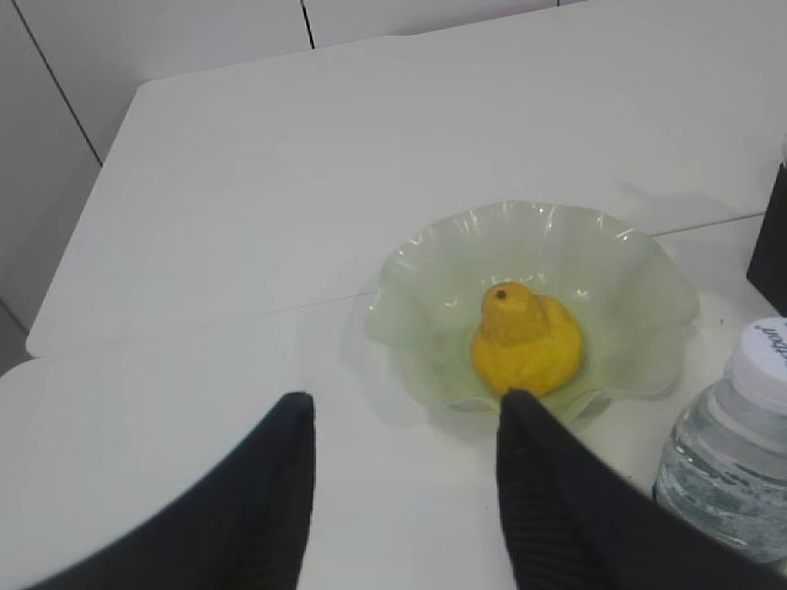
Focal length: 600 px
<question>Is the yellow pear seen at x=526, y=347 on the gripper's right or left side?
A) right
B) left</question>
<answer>A)</answer>
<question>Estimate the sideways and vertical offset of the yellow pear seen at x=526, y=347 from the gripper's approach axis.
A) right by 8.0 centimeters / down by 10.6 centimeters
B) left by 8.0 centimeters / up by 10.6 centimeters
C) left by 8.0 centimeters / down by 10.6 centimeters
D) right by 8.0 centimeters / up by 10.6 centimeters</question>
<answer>A)</answer>
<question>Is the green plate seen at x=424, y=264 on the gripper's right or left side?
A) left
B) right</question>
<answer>B)</answer>
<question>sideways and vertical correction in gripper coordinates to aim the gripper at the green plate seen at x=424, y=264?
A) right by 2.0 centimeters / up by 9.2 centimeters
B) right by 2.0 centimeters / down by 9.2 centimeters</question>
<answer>B)</answer>
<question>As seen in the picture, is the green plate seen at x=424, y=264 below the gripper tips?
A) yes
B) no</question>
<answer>B)</answer>
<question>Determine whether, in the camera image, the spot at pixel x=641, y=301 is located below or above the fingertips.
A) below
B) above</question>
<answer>B)</answer>
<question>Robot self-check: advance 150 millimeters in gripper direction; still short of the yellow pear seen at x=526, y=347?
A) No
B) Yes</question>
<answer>B)</answer>
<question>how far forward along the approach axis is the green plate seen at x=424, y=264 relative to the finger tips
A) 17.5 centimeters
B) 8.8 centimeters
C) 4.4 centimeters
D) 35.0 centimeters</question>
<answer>D)</answer>
